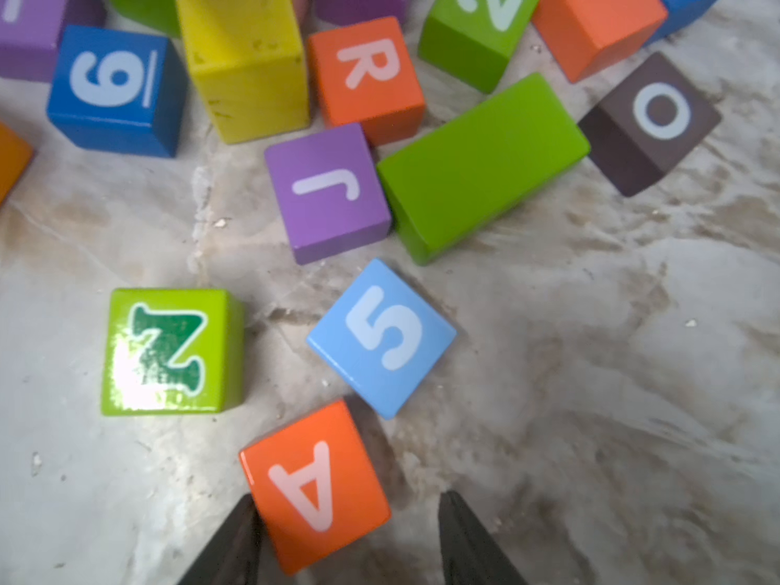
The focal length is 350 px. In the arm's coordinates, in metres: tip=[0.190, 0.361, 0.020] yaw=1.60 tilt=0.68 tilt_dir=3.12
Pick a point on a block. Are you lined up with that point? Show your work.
Block: at (315, 485)
Going straight down, the gripper lands at: (354, 513)
Gap right in the picture ≈ -0.010 m
Gap up in the picture ≈ 0.008 m
Picture right, in the arm's axes = (cos(yaw), sin(yaw)) = (cos(1.60), sin(1.60)) = (-0.029, 1.000)
Picture up, in the arm's axes = (-sin(yaw), cos(yaw)) = (-1.000, -0.029)
Move = gap right * picture right + gap up * picture up = -0.010 * (-0.029, 1.000) + 0.008 * (-1.000, -0.029) = (-0.008, -0.010) m
Goal = tip + move = (0.190, 0.361) + (-0.008, -0.010) = (0.182, 0.351) m
Length of the move = sqrt((-0.008)^2 + (-0.010)^2) = 0.013 m
Lined up (within 0.02 m)? 0.013 < 0.02, so yes
